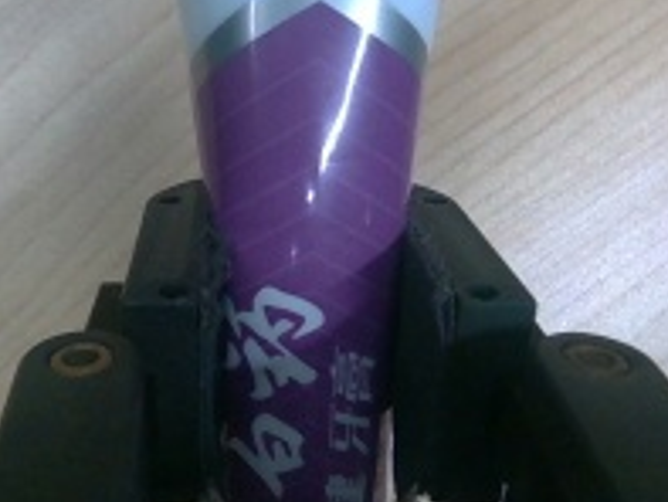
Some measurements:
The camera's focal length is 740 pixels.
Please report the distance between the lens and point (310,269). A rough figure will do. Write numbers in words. three inches
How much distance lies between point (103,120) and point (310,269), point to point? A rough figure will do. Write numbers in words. four inches
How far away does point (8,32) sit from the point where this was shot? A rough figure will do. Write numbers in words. six inches
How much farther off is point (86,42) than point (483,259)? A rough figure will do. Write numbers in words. three inches
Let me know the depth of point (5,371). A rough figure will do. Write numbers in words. six inches
